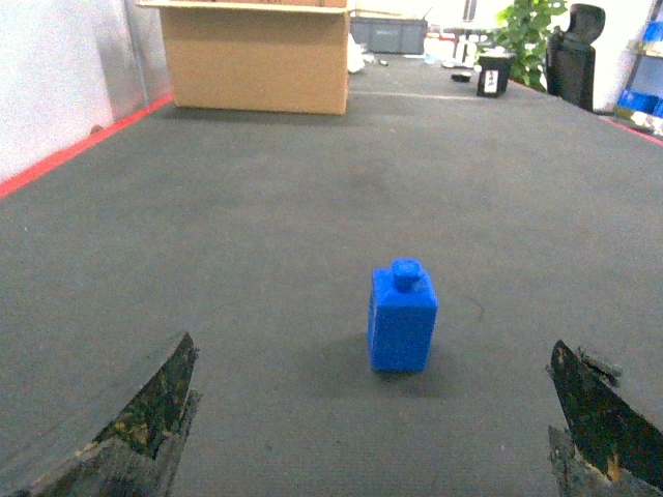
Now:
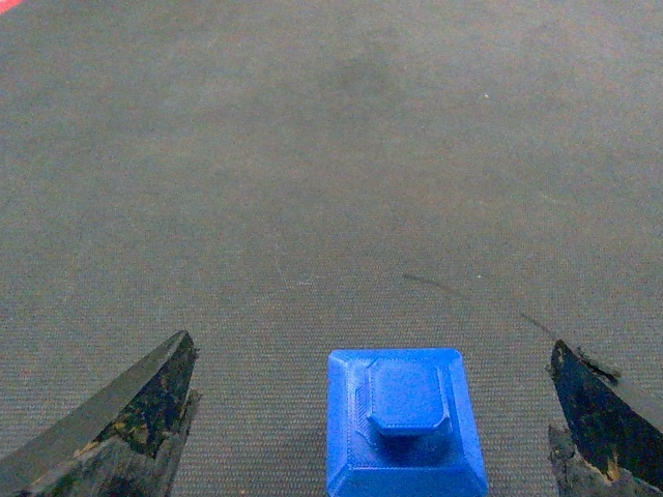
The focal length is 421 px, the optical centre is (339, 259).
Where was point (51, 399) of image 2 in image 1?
[214, 317]
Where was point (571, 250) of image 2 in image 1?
[491, 269]
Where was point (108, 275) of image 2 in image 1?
[230, 270]
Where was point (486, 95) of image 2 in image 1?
[445, 197]
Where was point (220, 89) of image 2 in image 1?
[275, 185]
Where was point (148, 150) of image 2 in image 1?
[237, 214]
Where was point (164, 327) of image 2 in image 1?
[268, 292]
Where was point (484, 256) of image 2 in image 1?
[443, 270]
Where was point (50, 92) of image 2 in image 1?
[162, 181]
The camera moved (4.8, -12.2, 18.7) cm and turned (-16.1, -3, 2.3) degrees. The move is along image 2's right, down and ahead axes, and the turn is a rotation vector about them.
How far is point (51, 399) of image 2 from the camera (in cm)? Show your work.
In image 1: (214, 317)
Lens distortion: small
With the camera's turn undone = (214, 317) rotated by (16.1, 3, -2.3) degrees = (238, 202)
Parallax in y = 202 − 399 = -197 px
Pixels from centre = 202 − 259 = -57 px
Depth = (focal length × move down − pixels from centre × move ahead) ÷ parallax = (421 × (-12.2) − (-57) × 18.7) ÷ (-197) = (-5136.2 − (-1065.9)) ÷ (-197) = -4070.3 ÷ (-197) = 20.7 cm
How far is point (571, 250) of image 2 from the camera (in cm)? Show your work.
In image 1: (491, 269)
Lens distortion: small
With the camera's turn undone = (491, 269) rotated by (16.1, 3, -2.3) degrees = (520, 140)
Parallax in y = 140 − 250 = -110 px
Pixels from centre = 140 − 259 = -119 px
Depth = (focal length × move down − pixels from centre × move ahead) ÷ parallax = (421 × (-12.2) − (-119) × 18.7) ÷ (-110) = (-5136.2 − (-2225.3)) ÷ (-110) = -2910.9 ÷ (-110) = 26.5 cm
